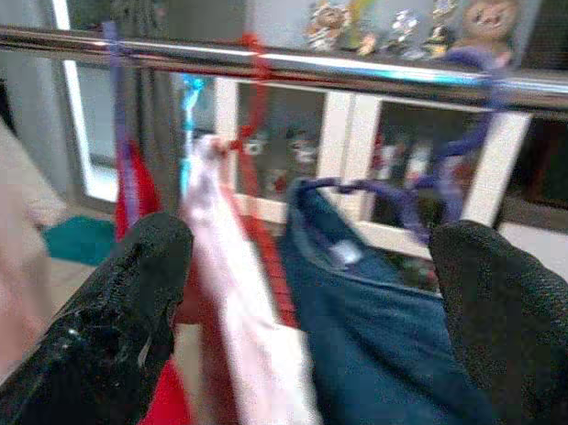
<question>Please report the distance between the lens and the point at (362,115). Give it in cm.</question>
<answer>The point at (362,115) appears at a camera distance of 86.2 centimetres.</answer>
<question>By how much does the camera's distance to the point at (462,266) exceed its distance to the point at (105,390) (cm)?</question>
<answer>Along the depth axis, the point at (462,266) lies beyond the point at (105,390) by 2.5 centimetres.</answer>
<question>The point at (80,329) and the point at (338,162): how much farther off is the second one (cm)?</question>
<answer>The point at (338,162) sits deeper in the scene than the point at (80,329), by 86.9 centimetres.</answer>
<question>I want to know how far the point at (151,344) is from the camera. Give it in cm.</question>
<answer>The point at (151,344) sits 7.1 centimetres from the camera.</answer>
